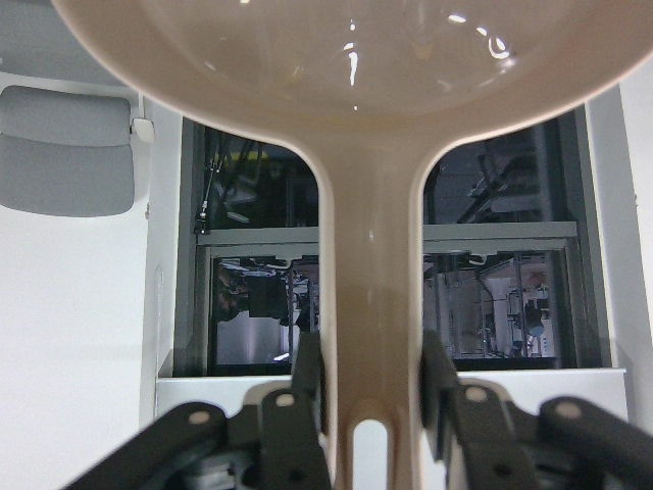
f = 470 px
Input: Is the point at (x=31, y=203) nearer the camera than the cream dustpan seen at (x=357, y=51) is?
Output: no
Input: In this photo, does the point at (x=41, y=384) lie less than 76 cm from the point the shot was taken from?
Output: no
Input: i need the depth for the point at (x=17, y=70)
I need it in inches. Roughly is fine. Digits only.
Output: 50
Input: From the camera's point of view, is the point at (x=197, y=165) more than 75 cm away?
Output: yes
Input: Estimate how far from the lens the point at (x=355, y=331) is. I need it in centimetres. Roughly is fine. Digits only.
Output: 14
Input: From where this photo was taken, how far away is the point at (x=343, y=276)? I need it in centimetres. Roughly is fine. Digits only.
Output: 14
